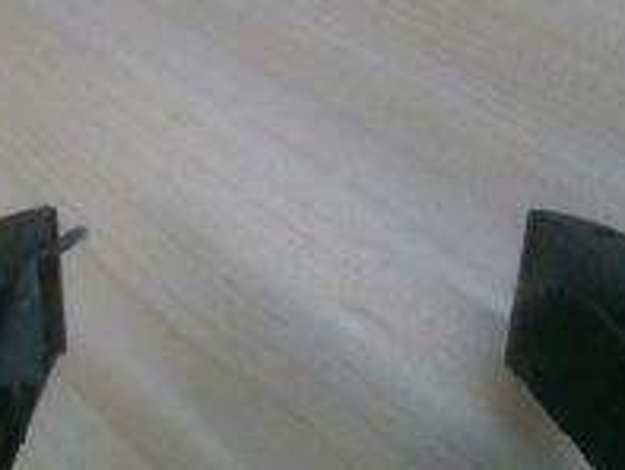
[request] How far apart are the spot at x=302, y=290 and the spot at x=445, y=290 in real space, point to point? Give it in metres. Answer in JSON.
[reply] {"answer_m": 0.026}
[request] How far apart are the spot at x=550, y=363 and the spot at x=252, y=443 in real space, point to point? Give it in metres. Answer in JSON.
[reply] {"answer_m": 0.054}
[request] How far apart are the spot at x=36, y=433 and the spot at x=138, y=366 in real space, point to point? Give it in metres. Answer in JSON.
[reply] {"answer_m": 0.022}
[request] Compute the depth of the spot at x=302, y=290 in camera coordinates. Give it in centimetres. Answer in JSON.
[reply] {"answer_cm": 13.1}
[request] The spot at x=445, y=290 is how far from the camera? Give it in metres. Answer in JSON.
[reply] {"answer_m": 0.130}
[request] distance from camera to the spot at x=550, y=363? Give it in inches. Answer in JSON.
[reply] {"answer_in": 3.6}
